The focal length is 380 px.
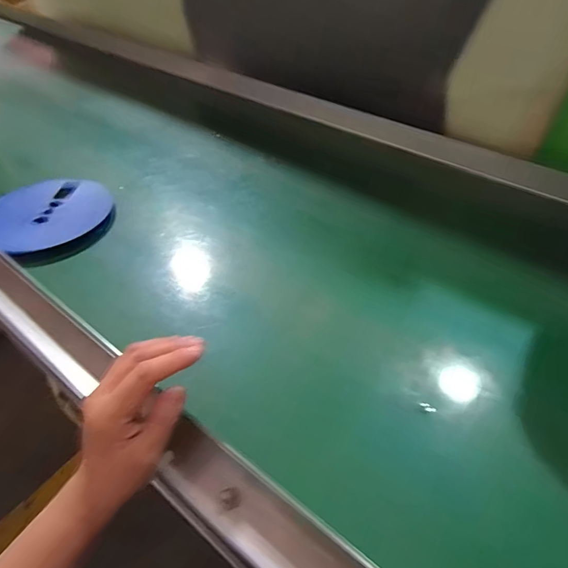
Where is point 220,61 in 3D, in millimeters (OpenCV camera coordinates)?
(-178, -623, 1067)

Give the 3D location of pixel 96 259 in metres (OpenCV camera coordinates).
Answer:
(-0.253, -0.034, 0.520)

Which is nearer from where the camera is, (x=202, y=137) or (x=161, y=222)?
(x=161, y=222)

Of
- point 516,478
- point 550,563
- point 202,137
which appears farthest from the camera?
point 202,137

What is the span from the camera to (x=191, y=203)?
58.3 cm

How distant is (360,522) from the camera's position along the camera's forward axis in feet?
1.475

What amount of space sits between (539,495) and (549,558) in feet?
0.175

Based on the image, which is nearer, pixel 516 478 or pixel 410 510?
pixel 516 478

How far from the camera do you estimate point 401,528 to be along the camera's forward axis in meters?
0.438

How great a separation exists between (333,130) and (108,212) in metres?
0.445

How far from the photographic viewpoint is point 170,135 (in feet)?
2.397

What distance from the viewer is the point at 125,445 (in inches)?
10.95

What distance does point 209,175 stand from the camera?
0.655 metres

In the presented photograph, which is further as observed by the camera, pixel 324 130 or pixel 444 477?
pixel 324 130

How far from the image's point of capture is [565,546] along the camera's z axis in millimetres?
352

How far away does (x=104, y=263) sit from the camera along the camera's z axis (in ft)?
1.699

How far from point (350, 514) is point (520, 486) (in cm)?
19.2

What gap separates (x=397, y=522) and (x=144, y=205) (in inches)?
21.10

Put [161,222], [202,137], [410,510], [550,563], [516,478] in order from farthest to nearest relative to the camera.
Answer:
[202,137] > [161,222] > [410,510] > [516,478] > [550,563]

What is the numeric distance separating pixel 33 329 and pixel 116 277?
12.4 centimetres

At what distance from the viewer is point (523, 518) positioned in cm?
38.3

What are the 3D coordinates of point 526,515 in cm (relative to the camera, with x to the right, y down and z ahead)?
(25.1, 23.8, 38.3)

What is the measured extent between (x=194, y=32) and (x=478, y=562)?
1.196 m
